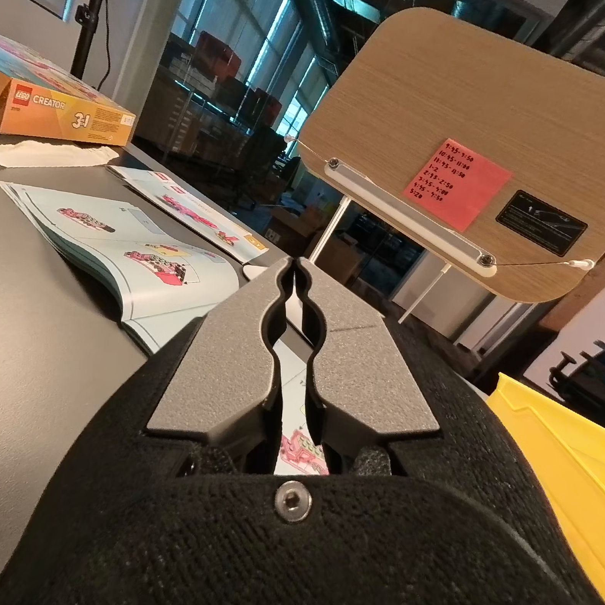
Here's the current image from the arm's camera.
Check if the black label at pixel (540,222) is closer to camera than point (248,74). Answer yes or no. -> Yes
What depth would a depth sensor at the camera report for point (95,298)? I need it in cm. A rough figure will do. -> 21
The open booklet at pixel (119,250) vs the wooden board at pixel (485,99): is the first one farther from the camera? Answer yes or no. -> No
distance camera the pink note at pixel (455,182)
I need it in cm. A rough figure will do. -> 33
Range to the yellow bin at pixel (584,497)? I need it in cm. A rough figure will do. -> 16
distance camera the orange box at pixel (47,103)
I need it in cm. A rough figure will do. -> 35
